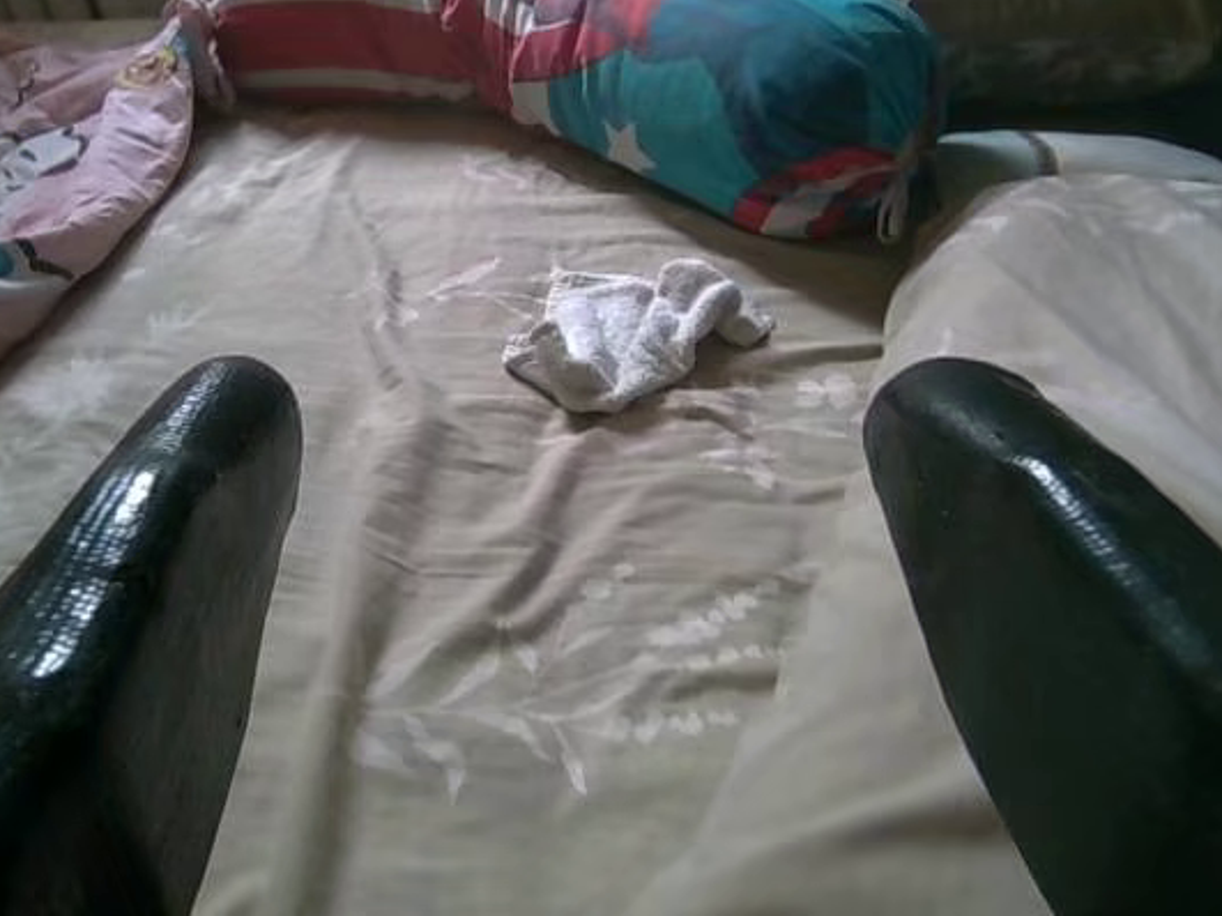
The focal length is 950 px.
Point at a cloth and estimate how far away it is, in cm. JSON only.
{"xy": [631, 332], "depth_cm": 69.1}
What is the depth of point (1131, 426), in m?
0.43
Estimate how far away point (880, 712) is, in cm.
33.8
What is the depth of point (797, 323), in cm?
71.0
